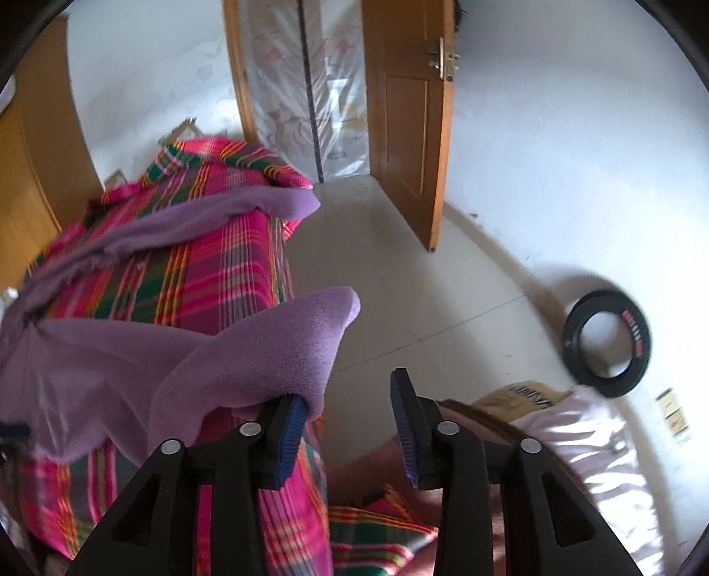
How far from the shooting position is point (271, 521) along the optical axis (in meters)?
0.100

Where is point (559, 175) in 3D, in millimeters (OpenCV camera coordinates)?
(738, -423, 736)

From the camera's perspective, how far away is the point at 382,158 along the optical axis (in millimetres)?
1656

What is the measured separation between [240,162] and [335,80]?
1.533 metres

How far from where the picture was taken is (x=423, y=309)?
107.9cm

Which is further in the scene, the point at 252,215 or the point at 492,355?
the point at 492,355

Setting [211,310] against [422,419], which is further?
[211,310]

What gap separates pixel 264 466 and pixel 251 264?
0.209 meters

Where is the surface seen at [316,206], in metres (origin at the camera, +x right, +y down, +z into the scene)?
(-0.056, -0.122, 0.397)

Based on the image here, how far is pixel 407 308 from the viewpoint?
1.090m

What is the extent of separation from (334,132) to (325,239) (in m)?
0.897

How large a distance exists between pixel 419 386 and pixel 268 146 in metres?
1.672

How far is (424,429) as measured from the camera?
7.5 cm

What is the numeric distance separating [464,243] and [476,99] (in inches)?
29.22

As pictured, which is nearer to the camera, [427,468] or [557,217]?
[427,468]

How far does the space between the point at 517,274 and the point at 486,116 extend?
28.91 inches

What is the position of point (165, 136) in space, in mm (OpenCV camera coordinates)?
(-1032, -853, 1084)

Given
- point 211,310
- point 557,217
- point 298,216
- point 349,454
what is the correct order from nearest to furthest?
point 211,310, point 298,216, point 349,454, point 557,217

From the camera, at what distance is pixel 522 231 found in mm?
1033

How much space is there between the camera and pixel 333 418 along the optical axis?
2.620 feet

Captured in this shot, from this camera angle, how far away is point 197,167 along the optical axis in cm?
51.2

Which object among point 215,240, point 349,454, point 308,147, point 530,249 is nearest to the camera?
point 215,240

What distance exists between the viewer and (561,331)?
2.952 ft
